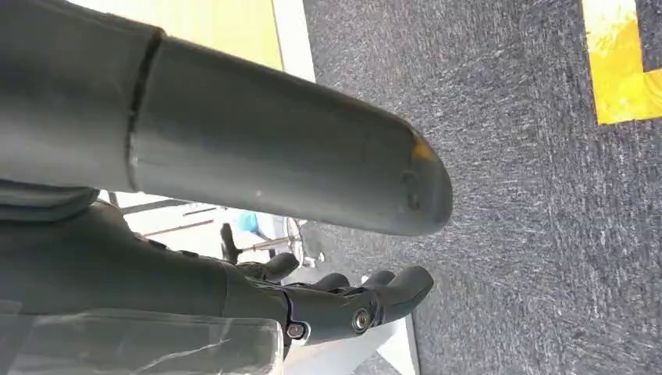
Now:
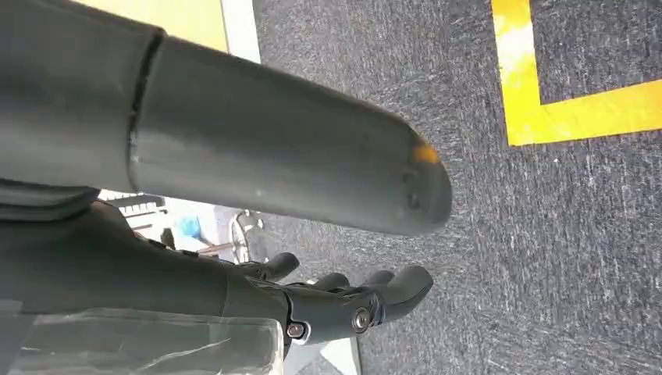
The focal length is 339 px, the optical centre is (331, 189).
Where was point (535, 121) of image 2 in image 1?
[636, 92]
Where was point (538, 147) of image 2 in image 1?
[639, 124]
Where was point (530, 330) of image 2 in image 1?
[627, 342]
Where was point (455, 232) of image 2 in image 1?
[528, 226]
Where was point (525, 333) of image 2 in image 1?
[621, 346]
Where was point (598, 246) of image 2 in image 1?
out of view
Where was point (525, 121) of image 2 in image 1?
[621, 94]
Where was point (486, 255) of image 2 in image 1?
[568, 253]
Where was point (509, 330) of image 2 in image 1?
[599, 340]
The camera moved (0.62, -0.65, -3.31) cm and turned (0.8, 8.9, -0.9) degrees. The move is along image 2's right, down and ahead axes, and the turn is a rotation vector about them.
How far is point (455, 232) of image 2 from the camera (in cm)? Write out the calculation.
In image 1: (528, 226)
Lens distortion: small
Corrected for the turn = (528, 226) rotated by (-0.8, -8.9, 0.9) degrees = (463, 230)
Disparity in x = 463 - 455 = 8 px, too small to triangulate
Depth by eye ~ 71.2 cm
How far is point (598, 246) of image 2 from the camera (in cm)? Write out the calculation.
In image 1: out of view, so can't triangulate
Depth by eye ~ 49.9 cm
